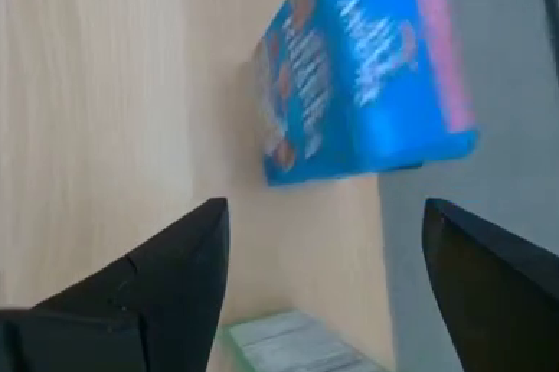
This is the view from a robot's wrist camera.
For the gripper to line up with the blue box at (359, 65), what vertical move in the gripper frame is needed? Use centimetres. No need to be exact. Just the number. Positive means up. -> 3
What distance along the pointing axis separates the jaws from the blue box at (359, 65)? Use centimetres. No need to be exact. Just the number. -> 5
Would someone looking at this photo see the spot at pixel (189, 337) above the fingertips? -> no
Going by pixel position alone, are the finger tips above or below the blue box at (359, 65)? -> below
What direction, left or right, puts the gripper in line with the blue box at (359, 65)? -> right
